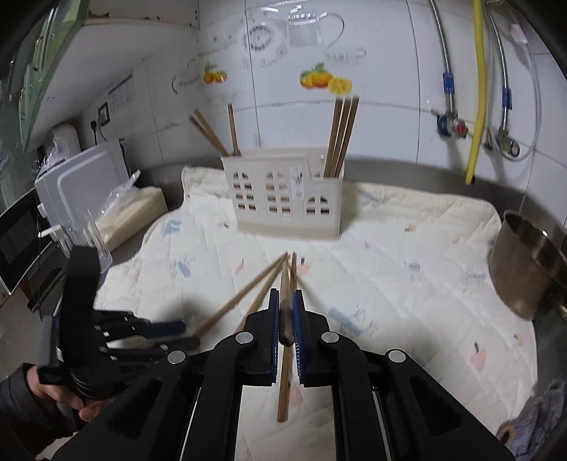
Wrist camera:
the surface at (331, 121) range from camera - 368 mm
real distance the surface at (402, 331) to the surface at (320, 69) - 440 mm
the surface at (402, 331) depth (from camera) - 201 mm
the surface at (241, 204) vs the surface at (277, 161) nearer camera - the surface at (277, 161)
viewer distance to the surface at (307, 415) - 144 mm
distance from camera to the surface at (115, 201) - 430 mm
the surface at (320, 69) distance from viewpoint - 311 mm
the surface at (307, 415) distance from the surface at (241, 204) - 326 mm
